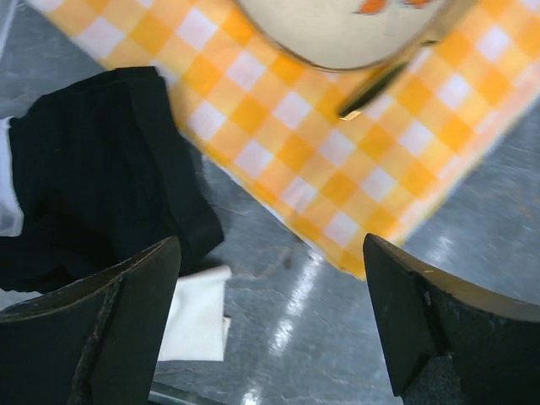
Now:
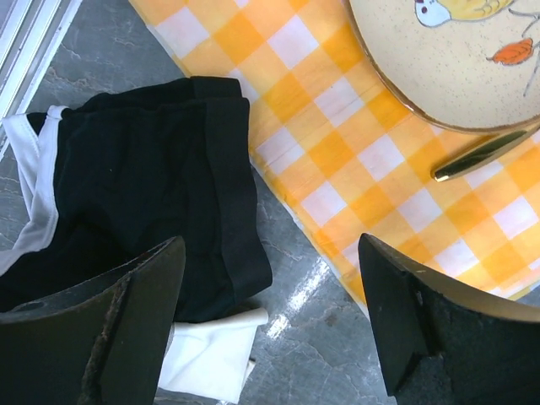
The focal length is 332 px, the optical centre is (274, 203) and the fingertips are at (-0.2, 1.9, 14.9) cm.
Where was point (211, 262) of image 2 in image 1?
[163, 223]
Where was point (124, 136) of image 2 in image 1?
[64, 122]
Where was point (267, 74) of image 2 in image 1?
[181, 59]
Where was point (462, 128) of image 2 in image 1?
[346, 68]
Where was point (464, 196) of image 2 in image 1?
[370, 129]
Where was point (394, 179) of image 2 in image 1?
[308, 126]
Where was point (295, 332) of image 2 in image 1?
[259, 281]
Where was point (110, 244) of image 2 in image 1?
[72, 223]
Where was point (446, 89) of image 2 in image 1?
[328, 42]
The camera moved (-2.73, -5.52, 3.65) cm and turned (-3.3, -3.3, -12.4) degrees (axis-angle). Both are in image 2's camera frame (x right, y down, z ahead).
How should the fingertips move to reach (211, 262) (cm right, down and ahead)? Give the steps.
In image 1: (163, 223)
Lens distortion: small
Without the rotation = (163, 223) rotated by (3.3, 3.3, 12.4) degrees = (184, 182)
Disparity in y = 182 − 262 = -80 px
Pixels from centre = 182 − 203 = -21 px
Depth = (focal length × move down − pixels from centre × move ahead) ÷ disparity = (332 × (-5.52) − (-21) × 3.65) ÷ (-80) = (-1832.64 − (-76.65)) ÷ (-80) = -1755.99 ÷ (-80) = 21.9 cm
Right of the camera = (x − centre x) × depth ÷ focal length = (211 − 274) × 21.9 ÷ 332 = -4.2 cm
Down from the camera = (y − centre y) × depth ÷ focal length = (262 − 203) × 21.9 ÷ 332 = 3.9 cm
Offset = (right, down, depth) − fingertips = (-4.2, 3.9, 21.9) − (-0.2, 1.9, 14.9) = (-4.0, 2.0, 7.0) cm
Between the fingers? no
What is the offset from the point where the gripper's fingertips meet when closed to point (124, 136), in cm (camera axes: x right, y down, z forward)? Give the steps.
In image 1: (64, 122)
Lens distortion: small
Without the rotation = (64, 122) rotated by (3.3, 3.3, 12.4) degrees = (110, 64)
Disparity in y = 64 − 136 = -72 px
Pixels from centre = 64 − 203 = -139 px
Depth = (focal length × move down − pixels from centre × move ahead) ÷ disparity = (332 × (-5.52) − (-139) × 3.65) ÷ (-72) = (-1832.64 − (-507.35)) ÷ (-72) = -1325.29 ÷ (-72) = 18.4 cm
Right of the camera ≈ -8.4 cm
Down from the camera ≈ -3.8 cm
Offset = (right, down, depth) − fingertips = (-8.4, -3.8, 18.4) − (-0.2, 1.9, 14.9) = (-8.2, -5.7, 3.5) cm
Between the fingers? no
